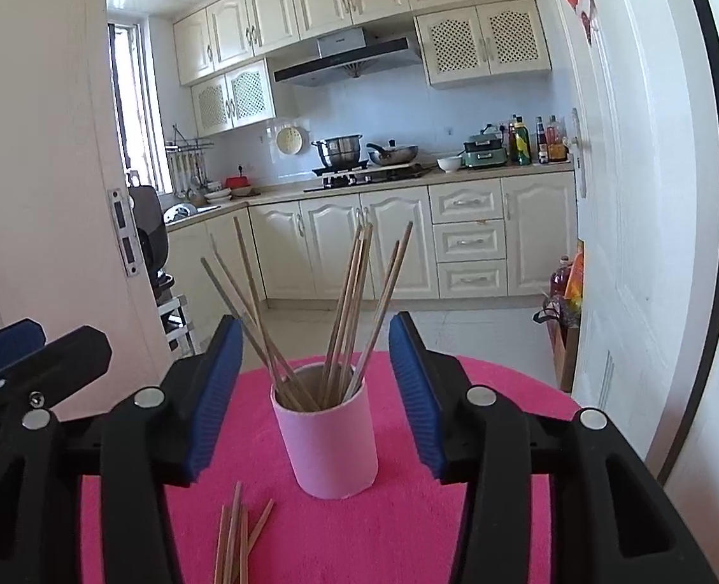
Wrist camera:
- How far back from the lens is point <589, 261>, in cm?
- Around 100.5 cm.
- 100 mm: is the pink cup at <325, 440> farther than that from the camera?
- Yes.
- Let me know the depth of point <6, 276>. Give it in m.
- Around 0.337 m.
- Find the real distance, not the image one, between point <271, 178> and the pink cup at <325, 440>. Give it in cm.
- Around 286.0 cm.
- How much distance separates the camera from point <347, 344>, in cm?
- Around 34.8 cm.
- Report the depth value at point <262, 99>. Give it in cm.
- Around 240.8 cm.
